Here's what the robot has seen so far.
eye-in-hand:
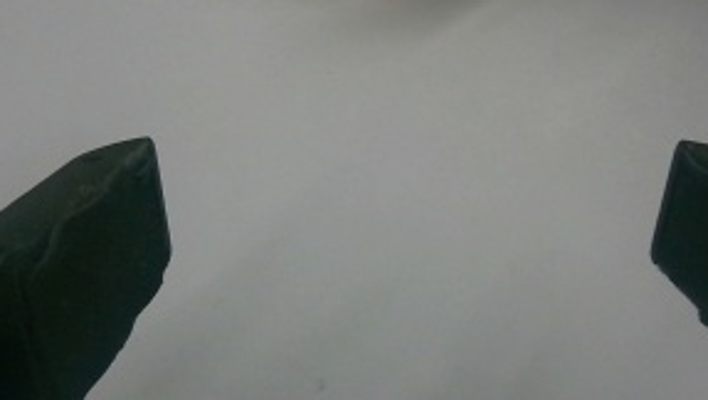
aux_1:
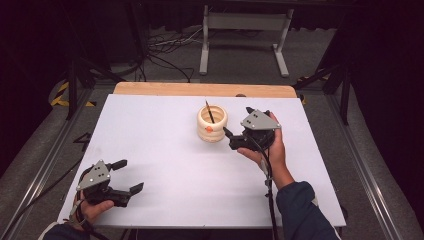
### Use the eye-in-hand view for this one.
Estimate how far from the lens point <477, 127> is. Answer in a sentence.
Looking through the camera, point <477, 127> is about 241 mm away.

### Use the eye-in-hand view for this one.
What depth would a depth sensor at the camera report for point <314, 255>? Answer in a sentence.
The distance from the camera to point <314, 255> is 189 mm.

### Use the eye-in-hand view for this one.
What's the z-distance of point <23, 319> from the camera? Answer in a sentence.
The depth of point <23, 319> is 63 mm.

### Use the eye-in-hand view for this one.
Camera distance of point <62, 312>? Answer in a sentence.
Looking through the camera, point <62, 312> is about 68 mm away.

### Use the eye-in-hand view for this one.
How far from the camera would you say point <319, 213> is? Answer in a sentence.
The z-distance from the camera to point <319, 213> is 203 mm.

